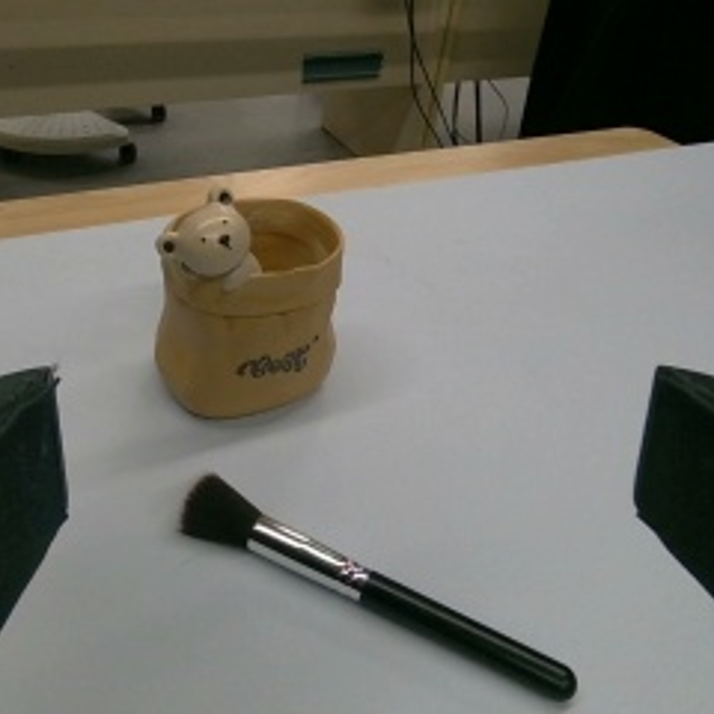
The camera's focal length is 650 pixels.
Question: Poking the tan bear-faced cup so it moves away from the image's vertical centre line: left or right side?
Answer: right

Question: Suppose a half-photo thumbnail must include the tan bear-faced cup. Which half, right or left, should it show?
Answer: left

